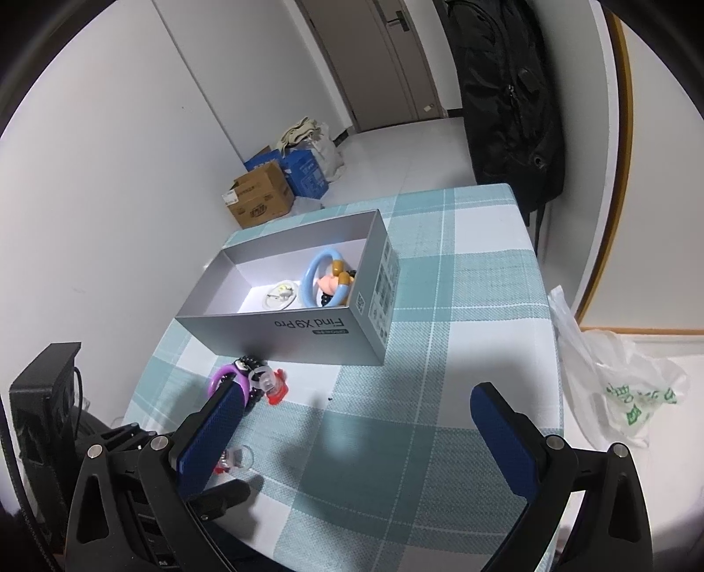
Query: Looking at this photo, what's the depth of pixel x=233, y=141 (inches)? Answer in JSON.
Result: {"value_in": 43.8}
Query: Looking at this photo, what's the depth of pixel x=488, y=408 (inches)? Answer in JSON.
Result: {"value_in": 3.4}
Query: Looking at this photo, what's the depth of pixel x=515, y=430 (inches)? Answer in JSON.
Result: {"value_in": 2.7}
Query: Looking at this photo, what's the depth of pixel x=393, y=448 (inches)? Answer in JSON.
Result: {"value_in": 5.4}
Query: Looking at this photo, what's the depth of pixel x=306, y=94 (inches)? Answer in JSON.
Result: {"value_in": 63.6}
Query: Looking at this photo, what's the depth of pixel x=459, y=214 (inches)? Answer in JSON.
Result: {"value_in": 10.0}
